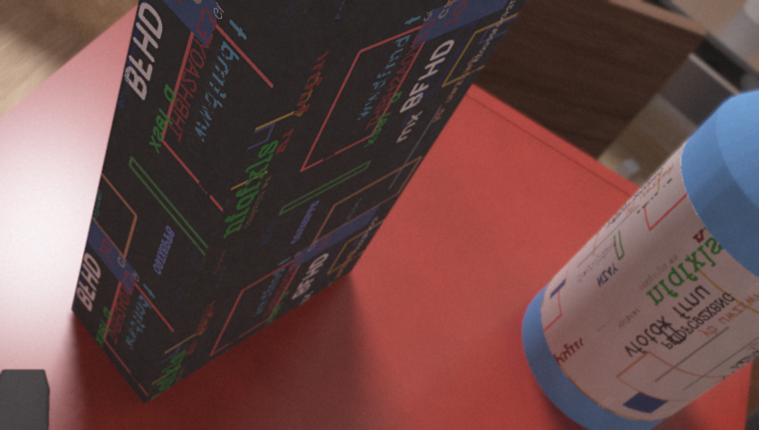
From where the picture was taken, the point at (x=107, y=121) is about 32 centimetres away.
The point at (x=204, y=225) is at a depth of 20 centimetres.
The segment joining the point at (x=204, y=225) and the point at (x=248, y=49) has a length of 5 centimetres.
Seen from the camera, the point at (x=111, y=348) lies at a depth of 26 centimetres.
